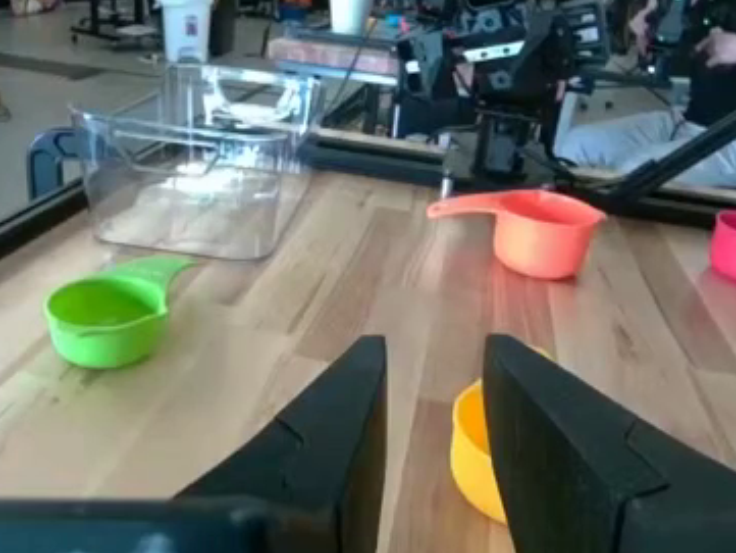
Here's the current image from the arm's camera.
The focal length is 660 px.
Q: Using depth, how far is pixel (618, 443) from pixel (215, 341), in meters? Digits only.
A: 0.375
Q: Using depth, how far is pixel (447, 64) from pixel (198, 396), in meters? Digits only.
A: 0.362
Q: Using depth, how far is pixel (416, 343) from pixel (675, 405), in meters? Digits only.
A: 0.167
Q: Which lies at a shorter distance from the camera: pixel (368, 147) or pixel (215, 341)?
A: pixel (215, 341)
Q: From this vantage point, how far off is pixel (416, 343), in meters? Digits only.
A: 0.444
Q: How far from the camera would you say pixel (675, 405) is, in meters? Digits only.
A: 0.409
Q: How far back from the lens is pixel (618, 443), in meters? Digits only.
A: 0.069
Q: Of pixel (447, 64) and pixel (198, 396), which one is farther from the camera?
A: pixel (447, 64)
